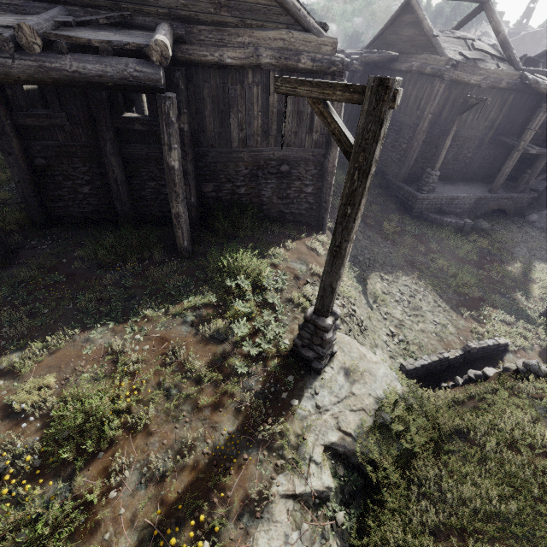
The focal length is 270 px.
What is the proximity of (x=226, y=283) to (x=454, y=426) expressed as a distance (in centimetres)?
548

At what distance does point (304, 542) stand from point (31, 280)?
7860 millimetres

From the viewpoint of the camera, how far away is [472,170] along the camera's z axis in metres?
17.9

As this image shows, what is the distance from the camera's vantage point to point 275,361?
5.47m

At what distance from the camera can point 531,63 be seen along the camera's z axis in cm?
1969

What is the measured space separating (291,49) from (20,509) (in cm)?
1050

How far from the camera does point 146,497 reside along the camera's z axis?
361cm

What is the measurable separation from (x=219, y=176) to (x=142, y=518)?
8.54 metres

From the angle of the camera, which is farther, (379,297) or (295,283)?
(379,297)

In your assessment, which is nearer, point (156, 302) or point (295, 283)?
point (156, 302)

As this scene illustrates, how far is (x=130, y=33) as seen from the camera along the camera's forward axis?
20.5ft

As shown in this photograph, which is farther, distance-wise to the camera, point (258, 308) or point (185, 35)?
point (185, 35)

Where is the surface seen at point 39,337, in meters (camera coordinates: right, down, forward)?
(-4.70, 1.28, 5.50)

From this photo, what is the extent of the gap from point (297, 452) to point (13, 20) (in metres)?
9.75

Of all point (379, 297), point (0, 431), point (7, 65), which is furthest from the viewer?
point (379, 297)

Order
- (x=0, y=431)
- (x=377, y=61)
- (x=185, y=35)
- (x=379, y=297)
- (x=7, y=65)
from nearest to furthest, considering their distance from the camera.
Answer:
(x=0, y=431) < (x=7, y=65) < (x=185, y=35) < (x=379, y=297) < (x=377, y=61)

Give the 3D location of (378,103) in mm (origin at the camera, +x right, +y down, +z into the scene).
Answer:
(1145, -1856, 2992)

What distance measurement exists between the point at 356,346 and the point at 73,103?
380 inches

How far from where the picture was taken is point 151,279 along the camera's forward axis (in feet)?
23.5

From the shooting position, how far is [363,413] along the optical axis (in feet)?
16.4

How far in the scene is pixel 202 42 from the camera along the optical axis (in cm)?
716

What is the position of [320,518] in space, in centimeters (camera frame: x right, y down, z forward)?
(68, 357, 399)

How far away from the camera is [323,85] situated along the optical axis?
325 centimetres
